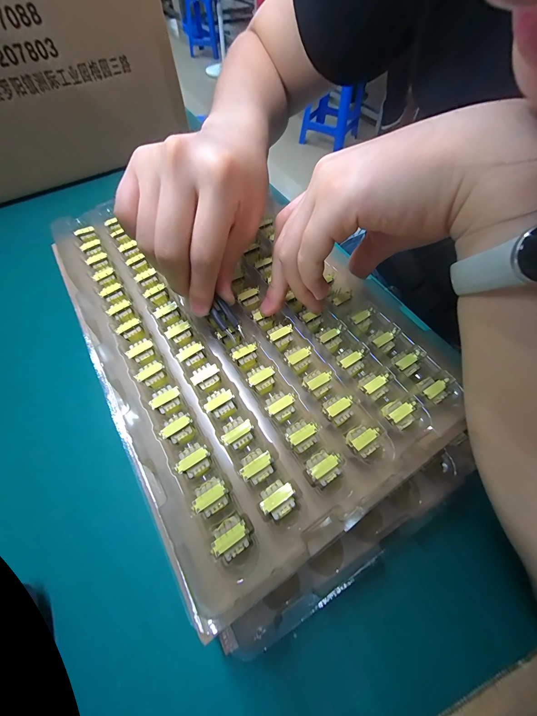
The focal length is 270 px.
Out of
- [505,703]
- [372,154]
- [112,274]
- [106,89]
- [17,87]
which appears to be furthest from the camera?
[106,89]

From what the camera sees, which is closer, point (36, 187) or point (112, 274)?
point (112, 274)

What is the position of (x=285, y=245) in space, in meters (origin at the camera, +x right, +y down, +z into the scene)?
(0.010, -0.069, 0.163)

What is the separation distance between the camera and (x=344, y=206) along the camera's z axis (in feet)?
0.41

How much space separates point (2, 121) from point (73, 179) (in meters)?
0.08

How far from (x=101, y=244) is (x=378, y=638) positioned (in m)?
0.37

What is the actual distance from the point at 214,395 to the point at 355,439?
94 millimetres

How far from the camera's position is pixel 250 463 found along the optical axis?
6.21 inches

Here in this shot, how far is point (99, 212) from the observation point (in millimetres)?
273

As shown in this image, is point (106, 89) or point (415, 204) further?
point (106, 89)

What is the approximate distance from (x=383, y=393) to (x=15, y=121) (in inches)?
20.28

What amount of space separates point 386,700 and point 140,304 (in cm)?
29.0

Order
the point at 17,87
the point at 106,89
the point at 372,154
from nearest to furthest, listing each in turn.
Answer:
the point at 372,154, the point at 17,87, the point at 106,89

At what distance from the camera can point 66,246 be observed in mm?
249

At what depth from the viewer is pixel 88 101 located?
0.34 meters

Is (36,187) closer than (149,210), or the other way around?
(149,210)

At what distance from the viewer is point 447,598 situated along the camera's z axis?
16.8 cm

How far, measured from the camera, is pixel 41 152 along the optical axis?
1.174ft

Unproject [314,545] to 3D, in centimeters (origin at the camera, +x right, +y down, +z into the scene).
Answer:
(2.5, 10.4, 14.9)

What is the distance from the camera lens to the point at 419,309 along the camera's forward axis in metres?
0.37

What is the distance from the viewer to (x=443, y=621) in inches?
6.41

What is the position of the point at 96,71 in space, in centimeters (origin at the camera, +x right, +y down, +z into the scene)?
(-20.9, -35.0, 32.9)

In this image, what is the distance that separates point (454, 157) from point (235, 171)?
101mm
